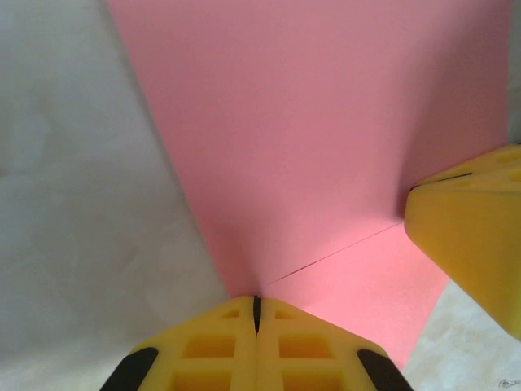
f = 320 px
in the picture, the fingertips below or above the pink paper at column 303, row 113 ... below
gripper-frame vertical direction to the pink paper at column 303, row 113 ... up
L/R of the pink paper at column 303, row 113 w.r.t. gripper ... right
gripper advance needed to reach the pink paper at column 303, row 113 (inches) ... 0.5
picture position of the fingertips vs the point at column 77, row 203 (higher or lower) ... lower
